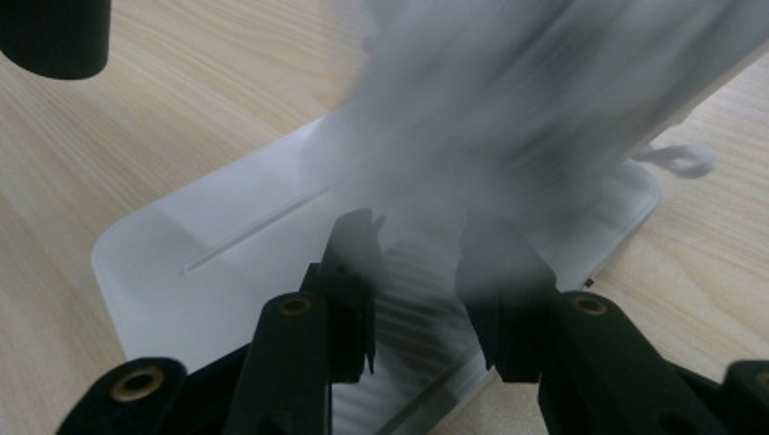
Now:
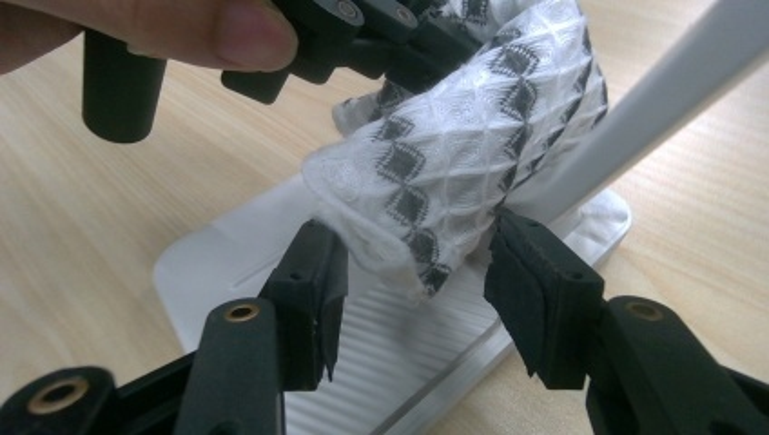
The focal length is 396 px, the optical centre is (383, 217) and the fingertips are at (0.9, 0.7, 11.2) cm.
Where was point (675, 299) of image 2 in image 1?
[708, 284]
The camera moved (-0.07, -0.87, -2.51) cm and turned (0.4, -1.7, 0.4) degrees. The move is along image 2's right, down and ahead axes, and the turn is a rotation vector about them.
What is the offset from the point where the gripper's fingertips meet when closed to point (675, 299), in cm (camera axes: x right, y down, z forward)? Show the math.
Same point in image 1: (708, 284)
Lens distortion: small
Without the rotation = (708, 284) rotated by (-0.4, 1.7, -0.4) degrees = (729, 286)
Disparity in x = 729 - 675 = 54 px
Pixels from centre = 729 - 383 = 346 px
Depth = (focal length · move right - pixels from centre · move ahead) / disparity = (396 · (-0.07) - 346 · (-2.51)) / 54 = (-27.72 - (-868.46)) / 54 = 840.74 / 54 = 15.6 cm
Right of the camera = (x - centre x) · depth / focal length = (675 - 383) · 15.6 / 396 = 11.5 cm
Down from the camera = (y - centre y) · depth / focal length = (299 - 217) · 15.6 / 396 = 3.2 cm
From the fingertips = (right, down, depth) - fingertips = (11.5, 3.2, 15.6) - (0.9, 0.7, 11.2) = (10.6, 2.5, 4.4) cm
Between the fingers? no
